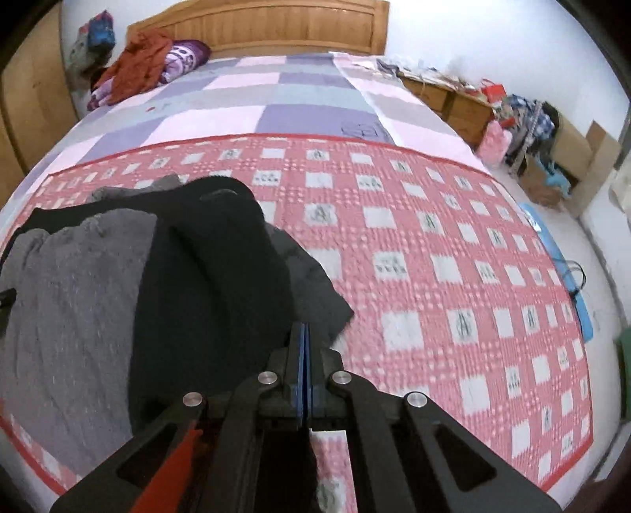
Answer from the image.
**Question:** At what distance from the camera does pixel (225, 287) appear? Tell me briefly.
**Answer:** The range from the camera to pixel (225, 287) is 15 centimeters.

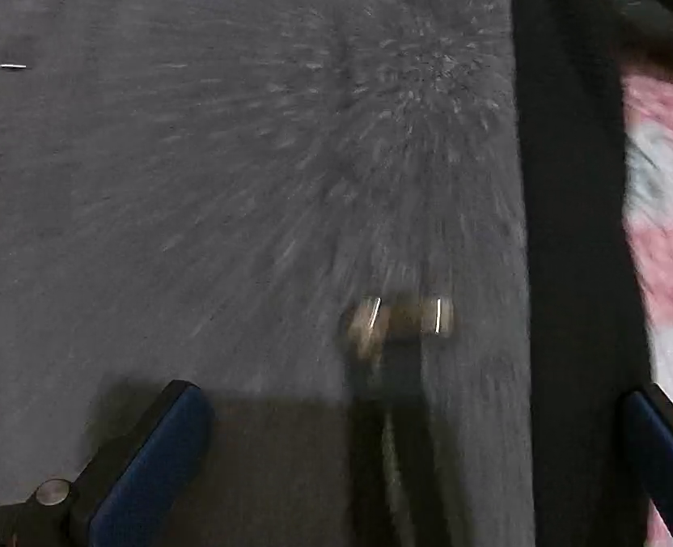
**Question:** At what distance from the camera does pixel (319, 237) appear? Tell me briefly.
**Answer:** The range from the camera to pixel (319, 237) is 13 centimeters.

